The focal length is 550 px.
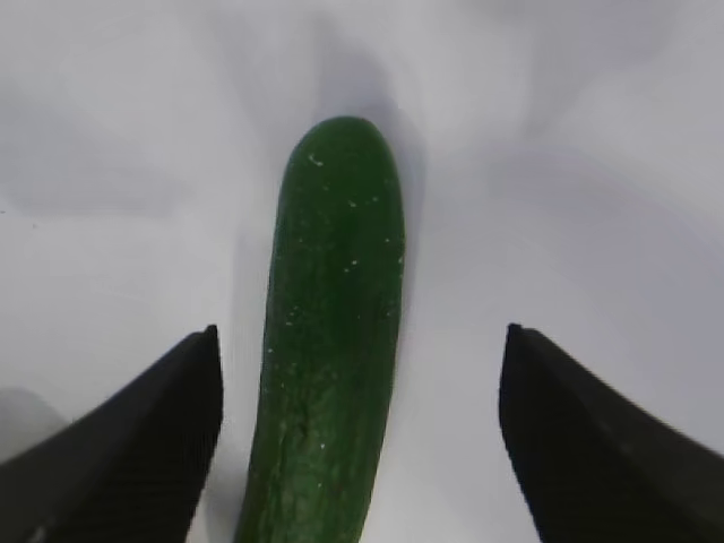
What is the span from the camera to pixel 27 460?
0.237ft

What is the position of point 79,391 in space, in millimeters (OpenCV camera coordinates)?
(-98, 49, 193)

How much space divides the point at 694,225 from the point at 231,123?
16.1 centimetres

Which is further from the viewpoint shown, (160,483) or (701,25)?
(701,25)

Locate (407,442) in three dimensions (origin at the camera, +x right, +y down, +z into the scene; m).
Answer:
(0.015, 0.066, 0.192)

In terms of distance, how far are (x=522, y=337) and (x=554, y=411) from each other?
0.021m

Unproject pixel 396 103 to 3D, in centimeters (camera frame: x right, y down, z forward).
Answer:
(1.1, -5.0, 18.8)

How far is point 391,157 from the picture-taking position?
0.561ft

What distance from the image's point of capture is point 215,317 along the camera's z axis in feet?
0.629

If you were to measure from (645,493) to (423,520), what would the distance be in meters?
0.144

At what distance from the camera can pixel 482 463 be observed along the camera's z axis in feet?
0.631

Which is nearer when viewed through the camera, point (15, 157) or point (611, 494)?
point (611, 494)

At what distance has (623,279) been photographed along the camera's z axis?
0.191 m

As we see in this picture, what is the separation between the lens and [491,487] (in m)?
0.193

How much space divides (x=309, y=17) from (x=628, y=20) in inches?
4.20

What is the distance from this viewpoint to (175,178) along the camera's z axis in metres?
0.190

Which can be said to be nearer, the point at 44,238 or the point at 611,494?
the point at 611,494

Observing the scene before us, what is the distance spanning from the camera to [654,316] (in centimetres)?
19.1

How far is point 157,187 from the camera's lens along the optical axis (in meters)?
0.190

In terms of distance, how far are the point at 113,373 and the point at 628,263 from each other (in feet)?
0.592
